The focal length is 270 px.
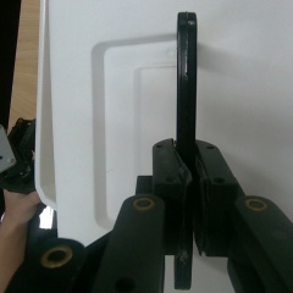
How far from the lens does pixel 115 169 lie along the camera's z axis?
0.522 ft

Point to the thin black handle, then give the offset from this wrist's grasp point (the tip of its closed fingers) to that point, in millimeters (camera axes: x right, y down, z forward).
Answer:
[187, 73], offset (-3, -28, -32)

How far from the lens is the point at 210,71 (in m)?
0.115

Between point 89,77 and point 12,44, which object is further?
point 12,44

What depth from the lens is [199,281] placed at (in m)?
0.130

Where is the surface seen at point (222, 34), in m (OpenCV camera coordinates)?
(0.032, -0.046, 0.108)

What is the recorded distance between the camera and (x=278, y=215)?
0.064m

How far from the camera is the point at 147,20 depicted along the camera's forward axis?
0.403ft

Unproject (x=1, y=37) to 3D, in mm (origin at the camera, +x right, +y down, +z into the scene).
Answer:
(-524, -398, 988)

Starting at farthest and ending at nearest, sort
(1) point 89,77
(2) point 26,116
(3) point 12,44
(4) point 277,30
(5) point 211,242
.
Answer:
1. (3) point 12,44
2. (2) point 26,116
3. (1) point 89,77
4. (4) point 277,30
5. (5) point 211,242

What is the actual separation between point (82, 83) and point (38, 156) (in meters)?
0.153

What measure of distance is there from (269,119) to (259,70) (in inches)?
0.77

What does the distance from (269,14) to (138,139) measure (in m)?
0.083

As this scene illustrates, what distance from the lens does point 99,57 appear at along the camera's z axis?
0.147 metres

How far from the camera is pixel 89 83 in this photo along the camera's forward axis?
15.0 cm

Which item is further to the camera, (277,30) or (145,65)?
(145,65)

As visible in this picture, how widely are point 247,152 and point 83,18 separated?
0.111m

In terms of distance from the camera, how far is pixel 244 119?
0.357 ft
